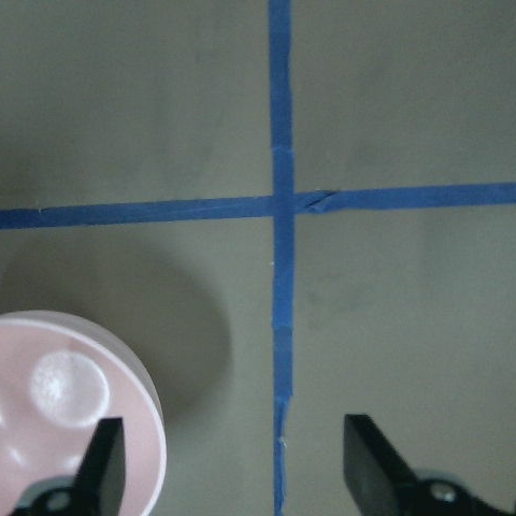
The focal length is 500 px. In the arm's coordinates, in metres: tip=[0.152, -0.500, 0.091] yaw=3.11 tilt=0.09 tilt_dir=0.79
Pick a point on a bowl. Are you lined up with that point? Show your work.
Bowl: at (26, 420)
Going straight down, the gripper lands at: (232, 342)
Gap right in the picture ~ -0.109 m
Gap up in the picture ~ -0.041 m
Picture right, in the arm's axes = (cos(yaw), sin(yaw)) = (cos(3.11), sin(3.11)) = (-1.000, 0.032)
Picture up, in the arm's axes = (-sin(yaw), cos(yaw)) = (-0.032, -1.000)
Move = gap right * picture right + gap up * picture up = -0.109 * (-1.000, 0.032) + (-0.041) * (-0.032, -1.000) = (0.110, 0.038) m
Goal = tip + move = (0.152, -0.500) + (0.110, 0.038) = (0.262, -0.462) m
Length of the move = sqrt(0.110**2 + 0.038**2) = 0.116 m
Lined up (within 0.02 m)? 0.116 >= 0.02, so no
